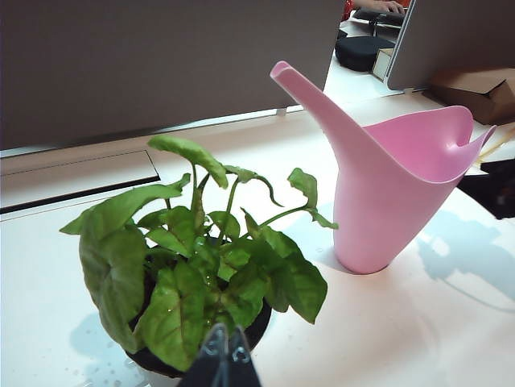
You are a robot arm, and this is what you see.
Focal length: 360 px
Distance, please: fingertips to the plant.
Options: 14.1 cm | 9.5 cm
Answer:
14.1 cm
